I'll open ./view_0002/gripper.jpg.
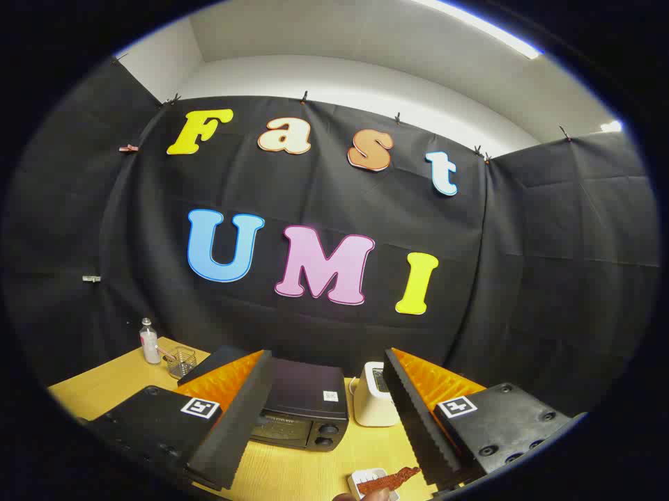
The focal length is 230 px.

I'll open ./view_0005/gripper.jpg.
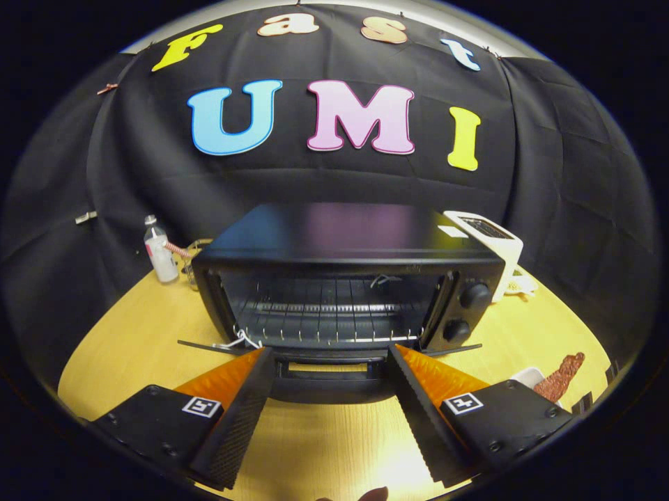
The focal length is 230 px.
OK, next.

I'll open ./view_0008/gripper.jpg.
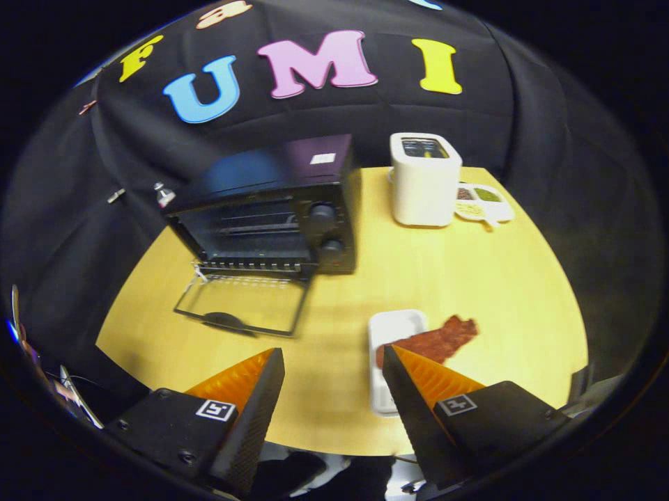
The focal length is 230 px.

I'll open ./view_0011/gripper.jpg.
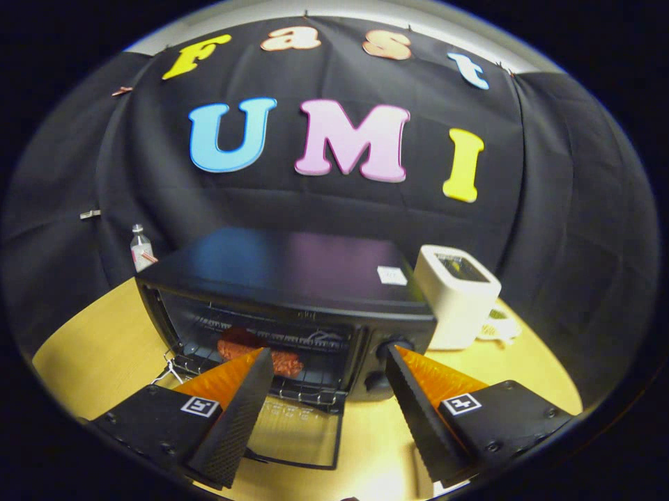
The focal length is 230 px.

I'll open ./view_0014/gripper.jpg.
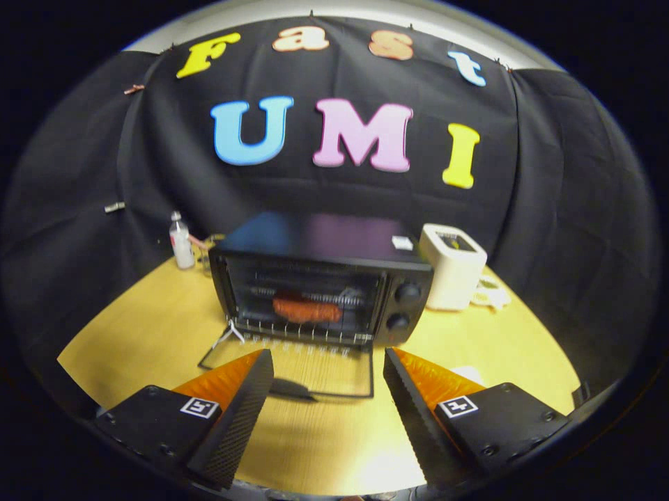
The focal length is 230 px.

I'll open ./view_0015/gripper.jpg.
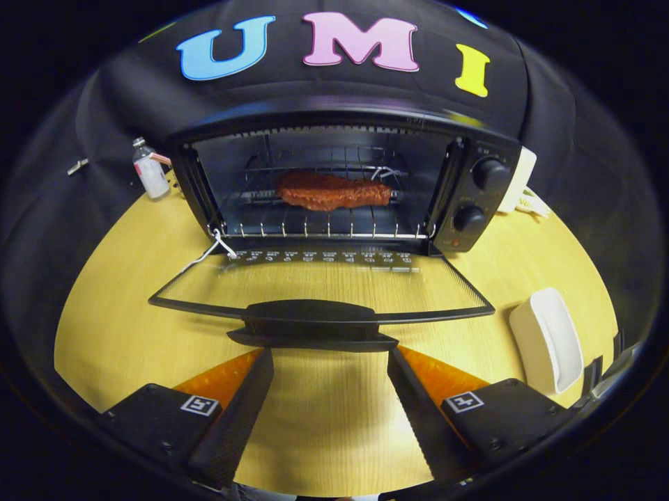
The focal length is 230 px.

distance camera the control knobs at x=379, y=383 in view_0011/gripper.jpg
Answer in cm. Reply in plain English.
The camera is separated from the control knobs at x=379, y=383 in view_0011/gripper.jpg by 20.4 cm.

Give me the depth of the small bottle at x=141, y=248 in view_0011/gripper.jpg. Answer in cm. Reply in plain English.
The range from the camera to the small bottle at x=141, y=248 in view_0011/gripper.jpg is 44.7 cm.

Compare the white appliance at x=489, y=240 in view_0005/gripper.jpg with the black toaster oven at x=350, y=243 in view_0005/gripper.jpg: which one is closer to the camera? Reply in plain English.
Looking at the white appliance at x=489, y=240 in view_0005/gripper.jpg and the black toaster oven at x=350, y=243 in view_0005/gripper.jpg, the camera sits closer to the black toaster oven.

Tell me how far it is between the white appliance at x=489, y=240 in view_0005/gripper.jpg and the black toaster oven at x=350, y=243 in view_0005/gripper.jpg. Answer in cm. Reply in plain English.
The real-world distance between the white appliance at x=489, y=240 in view_0005/gripper.jpg and the black toaster oven at x=350, y=243 in view_0005/gripper.jpg is approximately 29.6 cm.

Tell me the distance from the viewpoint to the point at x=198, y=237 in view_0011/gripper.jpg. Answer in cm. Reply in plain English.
The camera sees the point at x=198, y=237 in view_0011/gripper.jpg at a depth of 74.2 cm.

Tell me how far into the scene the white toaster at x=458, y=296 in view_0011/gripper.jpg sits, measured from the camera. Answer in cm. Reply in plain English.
The distance from the camera to the white toaster at x=458, y=296 in view_0011/gripper.jpg is 32.3 cm.

